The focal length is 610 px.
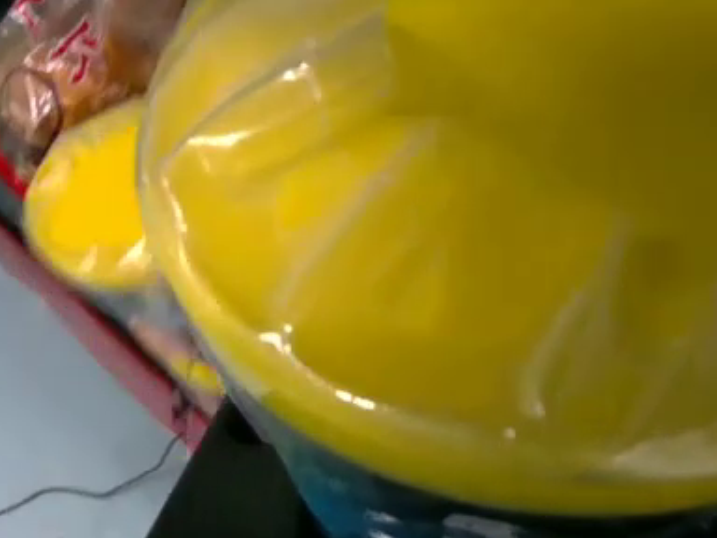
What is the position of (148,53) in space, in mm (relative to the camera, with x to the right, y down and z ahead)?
(-144, -149, 438)

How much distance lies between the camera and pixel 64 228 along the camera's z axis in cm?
17.6

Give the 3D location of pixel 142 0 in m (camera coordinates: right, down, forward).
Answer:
(-0.142, -0.177, 0.419)

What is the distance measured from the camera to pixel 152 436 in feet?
4.38

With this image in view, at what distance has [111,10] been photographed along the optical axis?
1.372 feet

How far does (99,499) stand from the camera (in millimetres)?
1319

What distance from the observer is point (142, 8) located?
0.42m

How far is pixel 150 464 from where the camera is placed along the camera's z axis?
4.326 feet

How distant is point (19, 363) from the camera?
1.51 meters

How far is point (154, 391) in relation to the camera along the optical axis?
391 mm

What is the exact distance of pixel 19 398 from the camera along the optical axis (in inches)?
57.76
